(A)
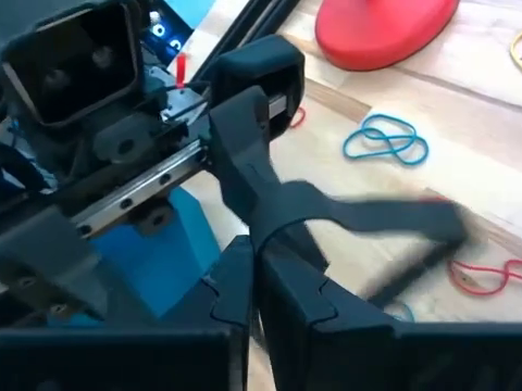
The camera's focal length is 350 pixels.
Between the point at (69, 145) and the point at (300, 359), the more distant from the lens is the point at (69, 145).
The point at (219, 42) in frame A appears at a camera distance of 54.0 cm.
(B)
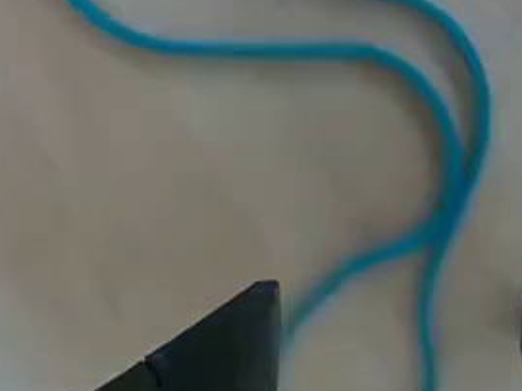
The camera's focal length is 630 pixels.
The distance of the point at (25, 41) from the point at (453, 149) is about 7.9 cm.
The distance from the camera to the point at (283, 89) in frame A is 17.7 cm.
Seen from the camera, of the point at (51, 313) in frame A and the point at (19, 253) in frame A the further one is the point at (51, 313) in frame A.
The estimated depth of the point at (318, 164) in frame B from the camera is 10.9 cm.
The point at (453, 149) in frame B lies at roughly 10.2 cm from the camera.
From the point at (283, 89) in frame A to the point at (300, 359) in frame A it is 13.8 cm.
